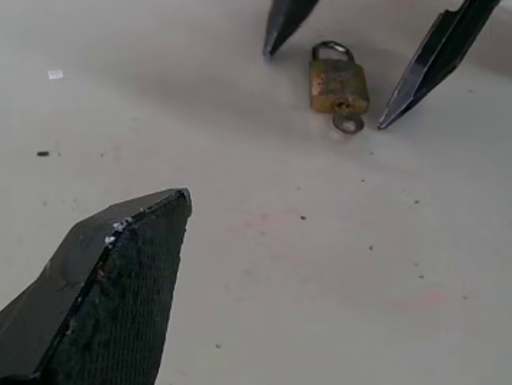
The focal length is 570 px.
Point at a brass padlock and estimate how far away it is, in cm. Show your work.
Location: (339, 92)
Endpoints: (311, 78), (365, 78)
Size in pixels = 365 - 311 = 54 px
Actual size ~ 2.3 cm
Distance from the camera = focal length * actual size / size in pixels = 570 * 2.3 / 54 = 24.3 cm
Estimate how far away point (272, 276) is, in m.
0.172
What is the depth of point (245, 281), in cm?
16.9
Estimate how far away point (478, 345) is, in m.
0.170
